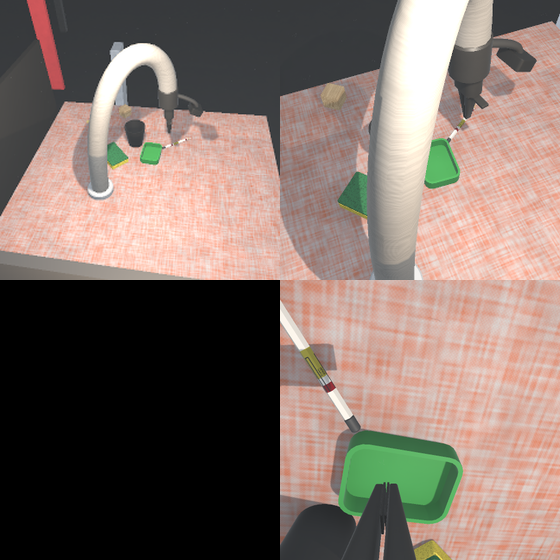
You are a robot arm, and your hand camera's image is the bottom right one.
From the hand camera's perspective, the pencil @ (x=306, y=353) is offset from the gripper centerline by 3.6 cm up.
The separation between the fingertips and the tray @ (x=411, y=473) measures 12.5 cm.
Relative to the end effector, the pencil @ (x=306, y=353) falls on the left.
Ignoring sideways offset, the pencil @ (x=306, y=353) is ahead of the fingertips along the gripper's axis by 9.7 cm.
